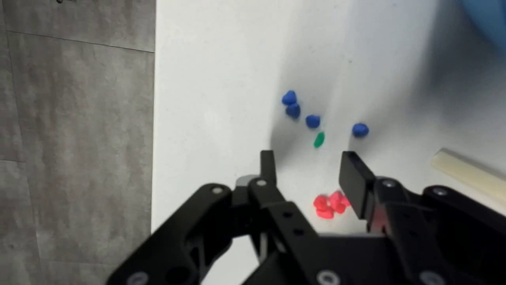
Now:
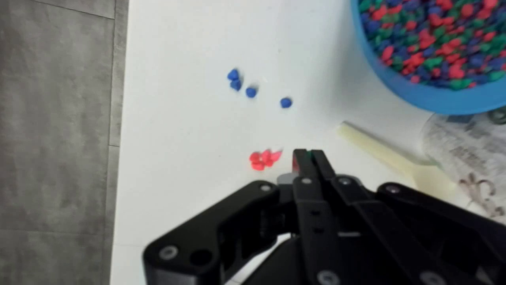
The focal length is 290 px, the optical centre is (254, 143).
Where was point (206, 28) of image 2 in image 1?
[252, 41]
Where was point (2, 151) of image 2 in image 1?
[56, 185]
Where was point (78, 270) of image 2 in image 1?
out of view
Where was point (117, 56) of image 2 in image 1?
hidden
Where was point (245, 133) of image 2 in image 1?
[307, 173]
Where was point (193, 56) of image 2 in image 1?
[236, 79]
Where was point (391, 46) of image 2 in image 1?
out of view
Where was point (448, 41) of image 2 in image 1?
out of view
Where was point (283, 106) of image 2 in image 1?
[356, 135]
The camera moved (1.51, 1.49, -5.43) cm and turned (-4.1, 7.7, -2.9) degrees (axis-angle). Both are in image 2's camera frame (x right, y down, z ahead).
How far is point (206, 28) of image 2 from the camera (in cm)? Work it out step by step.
Same point in image 1: (252, 41)
Lens distortion: small
With the camera's turn undone = (252, 41) rotated by (4.1, -7.7, 2.9) degrees = (218, 15)
Parallax in y = 15 − 28 = -13 px
Pixels from centre = 15 − 143 = -128 px
Depth = (focal length × move down − pixels from centre × move ahead) / parallax = (290 × 1.49 − (-128) × (-5.43)) / (-13) = (432.1 − 695.04) / (-13) = -262.94 / (-13) = 20.2 cm
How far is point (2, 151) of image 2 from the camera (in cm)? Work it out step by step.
Same point in image 1: (56, 185)
Lens distortion: small
With the camera's turn undone = (56, 185) rotated by (4.1, -7.7, 2.9) degrees = (-7, 155)
Parallax in x = -7 − 2 = -9 px, too small to triangulate
Estimated depth ≈ 106.4 cm
